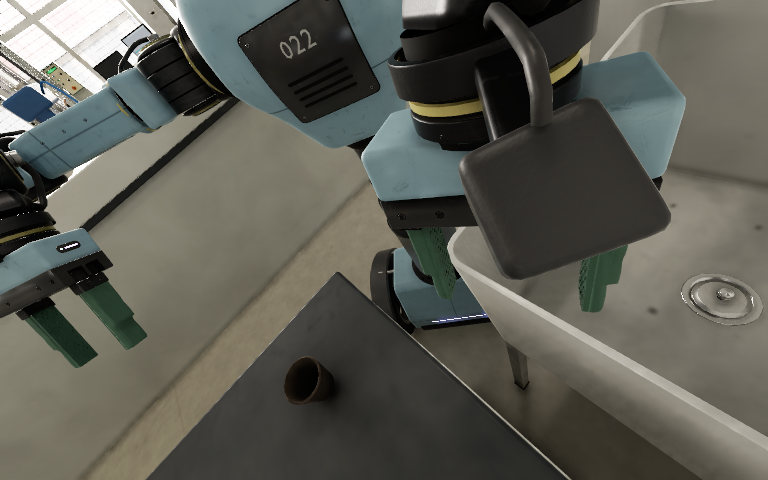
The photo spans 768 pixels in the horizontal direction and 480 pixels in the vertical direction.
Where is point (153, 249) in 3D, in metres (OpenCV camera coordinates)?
(-1.060, 0.044, 1.323)

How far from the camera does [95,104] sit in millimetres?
438

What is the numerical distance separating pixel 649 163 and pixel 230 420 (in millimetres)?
468

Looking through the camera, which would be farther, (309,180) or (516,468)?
(309,180)

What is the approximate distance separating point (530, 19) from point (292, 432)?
398 mm

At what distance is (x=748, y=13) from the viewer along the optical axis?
0.409m

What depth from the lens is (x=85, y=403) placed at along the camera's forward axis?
1.409 m

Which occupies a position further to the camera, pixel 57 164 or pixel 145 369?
pixel 145 369

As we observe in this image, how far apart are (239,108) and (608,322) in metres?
1.521

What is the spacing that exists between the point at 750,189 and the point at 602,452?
75.0cm

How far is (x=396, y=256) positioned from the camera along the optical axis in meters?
1.028

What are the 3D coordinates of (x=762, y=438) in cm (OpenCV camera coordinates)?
(25.2, 13.2, 19.1)

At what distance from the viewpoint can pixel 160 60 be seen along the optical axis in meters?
0.422

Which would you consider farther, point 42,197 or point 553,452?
point 553,452

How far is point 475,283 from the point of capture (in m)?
0.359

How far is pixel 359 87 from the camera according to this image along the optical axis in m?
0.409

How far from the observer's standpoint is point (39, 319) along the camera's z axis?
0.312 meters

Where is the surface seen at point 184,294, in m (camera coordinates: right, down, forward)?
(-1.037, 0.283, 1.496)

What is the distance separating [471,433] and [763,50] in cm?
67.9

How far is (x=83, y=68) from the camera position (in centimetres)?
1407.0

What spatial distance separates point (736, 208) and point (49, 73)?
6.731 meters

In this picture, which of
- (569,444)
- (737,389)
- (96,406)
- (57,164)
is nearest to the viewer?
(737,389)

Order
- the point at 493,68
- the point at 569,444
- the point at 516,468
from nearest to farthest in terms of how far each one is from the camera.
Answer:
the point at 493,68 → the point at 516,468 → the point at 569,444
